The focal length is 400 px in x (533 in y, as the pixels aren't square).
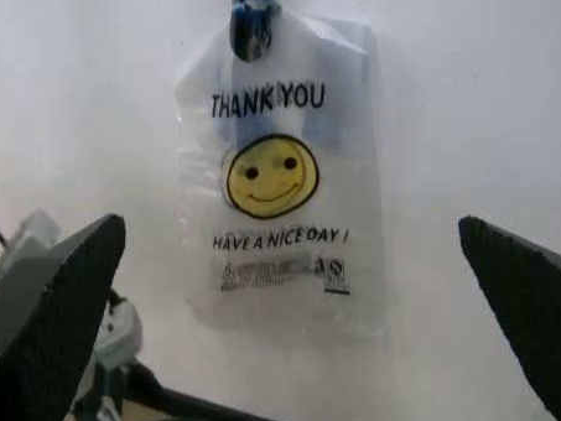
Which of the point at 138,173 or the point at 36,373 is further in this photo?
the point at 138,173

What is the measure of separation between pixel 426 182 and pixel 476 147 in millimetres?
60

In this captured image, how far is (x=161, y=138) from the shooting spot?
62.9 centimetres

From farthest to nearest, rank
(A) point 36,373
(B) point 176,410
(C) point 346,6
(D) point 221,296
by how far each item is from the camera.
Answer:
(B) point 176,410 → (D) point 221,296 → (C) point 346,6 → (A) point 36,373

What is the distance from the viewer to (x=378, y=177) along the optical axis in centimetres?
51.6

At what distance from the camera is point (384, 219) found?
1.745ft

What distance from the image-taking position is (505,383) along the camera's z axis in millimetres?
538

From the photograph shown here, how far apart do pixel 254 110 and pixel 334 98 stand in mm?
107

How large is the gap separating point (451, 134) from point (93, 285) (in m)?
0.454

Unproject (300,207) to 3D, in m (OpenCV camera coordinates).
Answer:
(0.027, -0.003, 0.569)

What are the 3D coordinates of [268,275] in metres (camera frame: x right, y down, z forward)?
(-0.019, 0.072, 0.597)

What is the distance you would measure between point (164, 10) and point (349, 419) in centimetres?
54.7

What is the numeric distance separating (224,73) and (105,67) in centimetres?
23.2

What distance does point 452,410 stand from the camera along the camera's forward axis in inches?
22.76

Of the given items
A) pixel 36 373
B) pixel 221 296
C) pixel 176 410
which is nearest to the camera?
pixel 36 373

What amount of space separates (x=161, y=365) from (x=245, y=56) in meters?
0.518

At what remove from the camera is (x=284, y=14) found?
0.494 m

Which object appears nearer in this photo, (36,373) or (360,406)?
(36,373)

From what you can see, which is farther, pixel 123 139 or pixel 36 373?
pixel 123 139

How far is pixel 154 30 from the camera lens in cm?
57.8

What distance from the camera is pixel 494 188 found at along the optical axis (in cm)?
47.5

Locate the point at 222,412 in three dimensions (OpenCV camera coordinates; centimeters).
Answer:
(-11.2, 29.1, 76.2)

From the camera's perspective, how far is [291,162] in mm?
555
